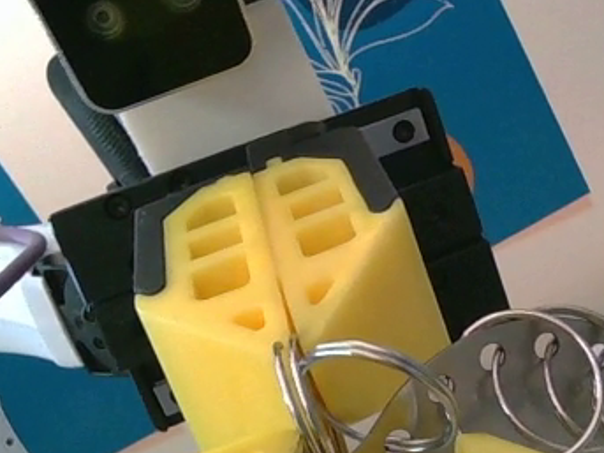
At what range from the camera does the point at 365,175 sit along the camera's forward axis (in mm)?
136

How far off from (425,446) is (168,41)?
105mm

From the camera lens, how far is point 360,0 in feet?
2.306

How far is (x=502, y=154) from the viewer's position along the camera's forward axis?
2.436ft

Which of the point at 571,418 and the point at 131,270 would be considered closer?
the point at 571,418

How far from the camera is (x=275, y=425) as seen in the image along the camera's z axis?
0.104 meters

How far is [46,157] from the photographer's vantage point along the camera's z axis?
0.740 metres

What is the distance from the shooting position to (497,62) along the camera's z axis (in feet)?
2.357

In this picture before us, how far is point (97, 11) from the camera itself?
152mm

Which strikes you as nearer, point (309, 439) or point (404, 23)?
point (309, 439)

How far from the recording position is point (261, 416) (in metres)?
0.106

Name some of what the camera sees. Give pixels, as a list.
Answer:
- keyring [589, 383]

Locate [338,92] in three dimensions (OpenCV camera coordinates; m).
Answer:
(0.040, -0.141, 0.725)

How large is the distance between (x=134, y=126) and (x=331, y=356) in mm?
99

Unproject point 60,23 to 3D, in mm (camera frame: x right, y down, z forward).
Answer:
(-51, -43, 151)

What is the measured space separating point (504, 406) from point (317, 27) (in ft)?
2.089

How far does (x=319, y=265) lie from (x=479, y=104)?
65.7 cm

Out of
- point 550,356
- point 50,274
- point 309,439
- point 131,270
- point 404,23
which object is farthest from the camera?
point 404,23
